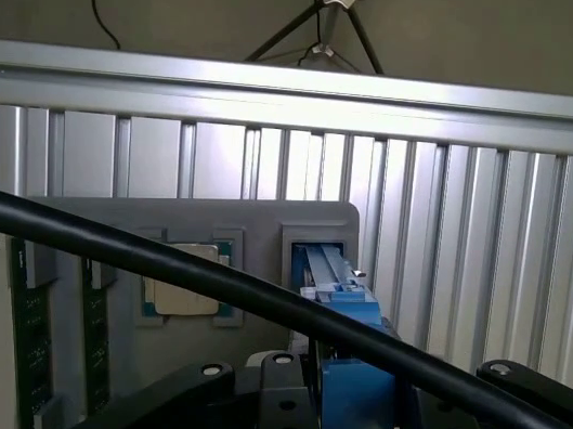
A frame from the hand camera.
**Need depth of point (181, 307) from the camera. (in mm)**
~251 mm.

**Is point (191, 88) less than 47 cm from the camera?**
Yes.

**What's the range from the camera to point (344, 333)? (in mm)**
~84 mm.

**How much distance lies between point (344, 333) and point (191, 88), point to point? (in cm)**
~21.7 cm.

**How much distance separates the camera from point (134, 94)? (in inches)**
~10.3 in.

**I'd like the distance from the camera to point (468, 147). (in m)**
~0.267 m.

